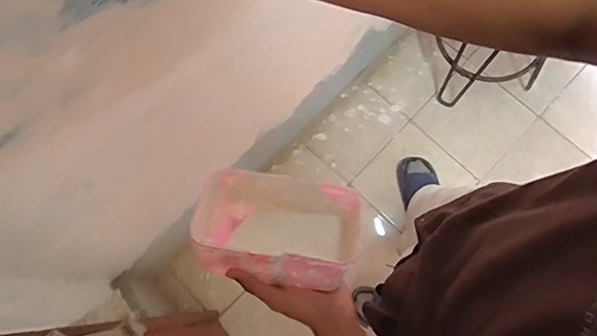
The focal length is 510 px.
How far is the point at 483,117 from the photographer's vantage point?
5.460ft

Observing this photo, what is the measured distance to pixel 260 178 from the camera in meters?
0.626

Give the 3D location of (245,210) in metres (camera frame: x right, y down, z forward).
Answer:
(-0.066, 0.054, 0.639)

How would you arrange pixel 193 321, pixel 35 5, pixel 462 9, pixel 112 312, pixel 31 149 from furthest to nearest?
pixel 193 321 → pixel 112 312 → pixel 31 149 → pixel 35 5 → pixel 462 9

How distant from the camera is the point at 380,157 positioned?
1.665m

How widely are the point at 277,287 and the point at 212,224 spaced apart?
11.6 cm

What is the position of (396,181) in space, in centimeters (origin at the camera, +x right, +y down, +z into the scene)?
(31.5, 4.2, 164.1)

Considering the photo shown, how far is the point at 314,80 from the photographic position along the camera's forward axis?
1.449m

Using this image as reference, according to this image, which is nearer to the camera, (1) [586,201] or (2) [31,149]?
(1) [586,201]

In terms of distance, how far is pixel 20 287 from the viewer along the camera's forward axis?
910mm

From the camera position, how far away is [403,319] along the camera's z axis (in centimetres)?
55.2

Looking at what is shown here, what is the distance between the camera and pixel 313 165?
64.67 inches

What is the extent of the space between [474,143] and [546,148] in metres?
0.233

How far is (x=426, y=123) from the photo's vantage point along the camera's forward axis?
1.682 m

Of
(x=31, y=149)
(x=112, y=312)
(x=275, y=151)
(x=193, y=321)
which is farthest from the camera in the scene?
(x=275, y=151)

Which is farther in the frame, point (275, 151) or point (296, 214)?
point (275, 151)

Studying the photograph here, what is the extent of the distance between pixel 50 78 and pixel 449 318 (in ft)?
1.748

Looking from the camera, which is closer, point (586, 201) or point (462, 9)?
point (586, 201)

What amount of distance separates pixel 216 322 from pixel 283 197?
1.019 m

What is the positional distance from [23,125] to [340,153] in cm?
111.4

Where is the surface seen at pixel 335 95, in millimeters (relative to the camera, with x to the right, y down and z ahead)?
(123, -243, 1705)

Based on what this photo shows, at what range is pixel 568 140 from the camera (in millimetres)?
1656

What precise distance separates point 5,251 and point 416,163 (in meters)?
1.147
